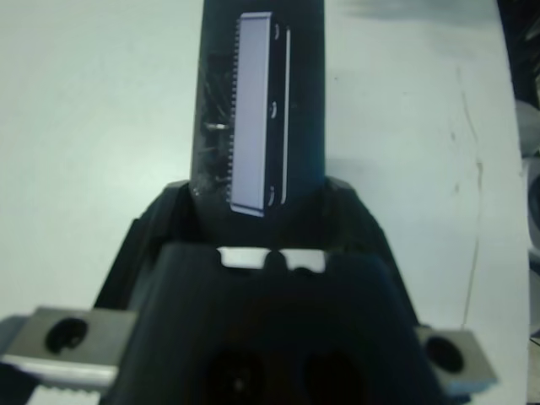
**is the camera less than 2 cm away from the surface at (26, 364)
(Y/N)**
N

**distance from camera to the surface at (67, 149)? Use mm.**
245

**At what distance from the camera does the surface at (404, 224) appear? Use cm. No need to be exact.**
21

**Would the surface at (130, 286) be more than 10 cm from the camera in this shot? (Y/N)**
N

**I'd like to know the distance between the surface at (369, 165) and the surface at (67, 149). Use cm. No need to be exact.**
29

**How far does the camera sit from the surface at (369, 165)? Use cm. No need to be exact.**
23

